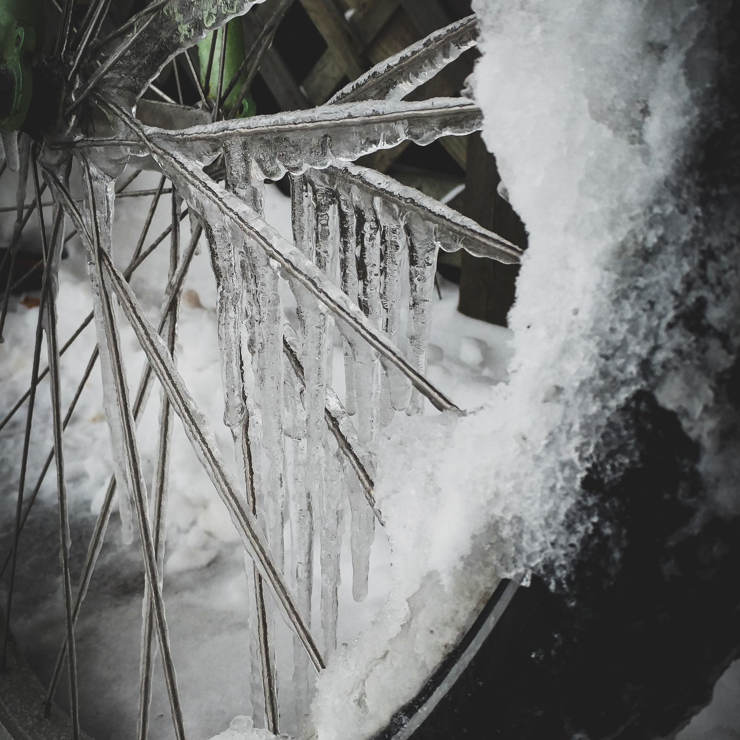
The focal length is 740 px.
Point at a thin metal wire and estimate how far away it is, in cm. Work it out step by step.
Pixel: (130, 451)
Endpoints: (84, 155), (182, 735)
Apparent span = sqrt((182 - 84)^2 + (735 - 155)^2) = 588 px
Actual span: about 23.2 cm
Distance = focal length * actual span / apparent span = 740 * 23.2 / 588 = 29.2 cm
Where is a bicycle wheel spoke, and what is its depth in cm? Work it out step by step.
Pixel: (201, 437)
Endpoints: (52, 174), (322, 666)
Apparent span = sqrt((322 - 52)^2 + (666 - 174)^2) = 561 px
Actual span: about 20.9 cm
Distance = focal length * actual span / apparent span = 740 * 20.9 / 561 = 27.6 cm
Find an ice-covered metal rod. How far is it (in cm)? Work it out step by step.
Pixel: (109, 495)
Endpoints: (46, 706), (197, 228)
Apparent span = sqrt((197 - 46)^2 + (706 - 228)^2) = 501 px
Actual span: about 24.3 cm
Distance = focal length * actual span / apparent span = 740 * 24.3 / 501 = 35.9 cm
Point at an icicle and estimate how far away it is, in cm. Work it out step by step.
Pixel: (109, 382)
Endpoints: (91, 163), (124, 542)
Apparent span = sqrt((124 - 91)^2 + (542 - 163)^2) = 380 px
Actual span: about 17.9 cm
Distance = focal length * actual span / apparent span = 740 * 17.9 / 380 = 34.9 cm
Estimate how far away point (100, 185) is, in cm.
32.0
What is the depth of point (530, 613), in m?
0.188
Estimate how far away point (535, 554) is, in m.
0.185
